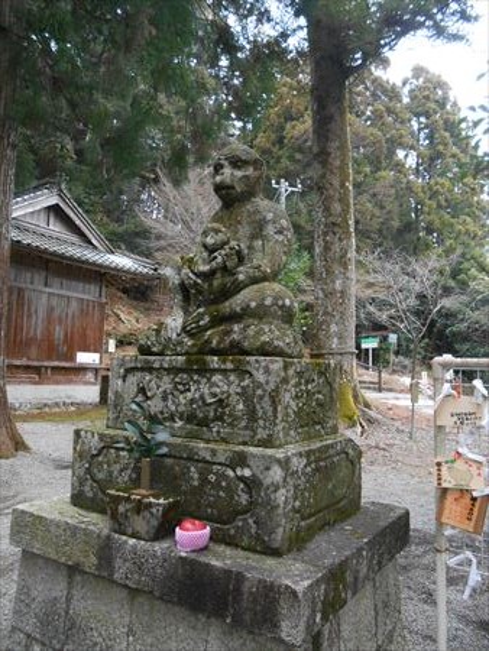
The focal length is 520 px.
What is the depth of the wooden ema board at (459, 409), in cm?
220.3
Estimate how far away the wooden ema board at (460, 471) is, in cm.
211.1
